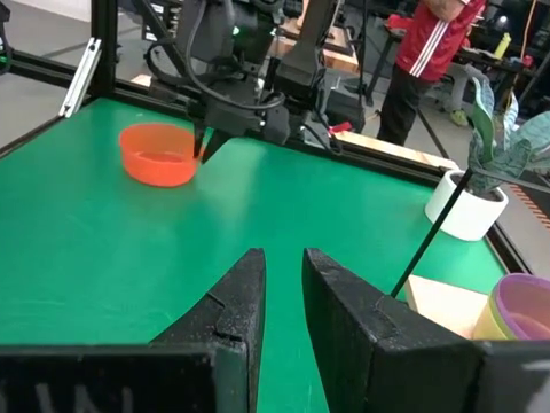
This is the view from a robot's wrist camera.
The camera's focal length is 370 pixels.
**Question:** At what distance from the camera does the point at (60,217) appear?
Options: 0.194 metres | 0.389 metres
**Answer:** 0.389 metres

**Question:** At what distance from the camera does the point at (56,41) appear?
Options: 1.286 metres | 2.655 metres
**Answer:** 2.655 metres

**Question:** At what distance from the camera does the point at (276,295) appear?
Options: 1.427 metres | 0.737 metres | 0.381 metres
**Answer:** 0.381 metres

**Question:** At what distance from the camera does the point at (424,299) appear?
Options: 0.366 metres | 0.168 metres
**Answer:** 0.366 metres

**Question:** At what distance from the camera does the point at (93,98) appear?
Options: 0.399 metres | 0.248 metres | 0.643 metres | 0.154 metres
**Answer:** 0.643 metres

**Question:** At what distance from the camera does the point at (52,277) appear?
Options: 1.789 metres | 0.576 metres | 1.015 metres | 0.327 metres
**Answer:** 0.327 metres

